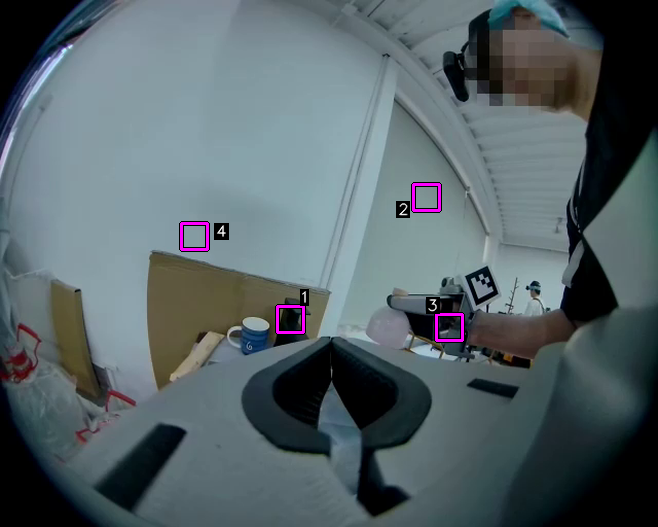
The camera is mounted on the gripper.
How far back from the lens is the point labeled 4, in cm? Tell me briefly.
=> Roughly 37.7 centimeters.
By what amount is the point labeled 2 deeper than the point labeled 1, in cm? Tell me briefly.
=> I'd say 75.9 centimeters.
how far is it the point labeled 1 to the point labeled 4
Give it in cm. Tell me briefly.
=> Straight line: 38.1 centimeters.
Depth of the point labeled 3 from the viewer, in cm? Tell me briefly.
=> Close to 21.1 centimeters.
